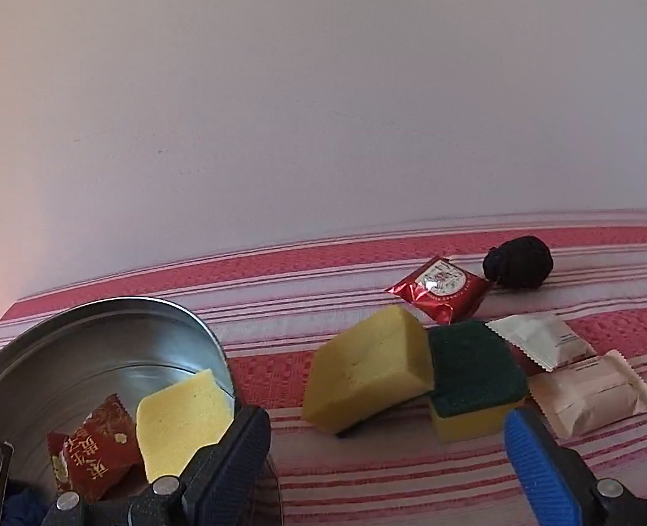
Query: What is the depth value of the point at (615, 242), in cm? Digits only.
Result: 32.4
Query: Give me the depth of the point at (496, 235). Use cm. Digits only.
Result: 36.8
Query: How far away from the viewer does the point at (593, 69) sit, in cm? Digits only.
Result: 32.3
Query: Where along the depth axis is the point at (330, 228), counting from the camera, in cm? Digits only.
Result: 42.8
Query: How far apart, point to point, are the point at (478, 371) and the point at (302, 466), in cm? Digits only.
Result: 10.3
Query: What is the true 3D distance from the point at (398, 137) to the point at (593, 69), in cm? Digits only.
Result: 26.5
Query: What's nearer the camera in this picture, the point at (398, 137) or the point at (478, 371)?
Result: point at (478, 371)
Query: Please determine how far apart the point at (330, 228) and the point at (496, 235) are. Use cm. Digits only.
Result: 18.4
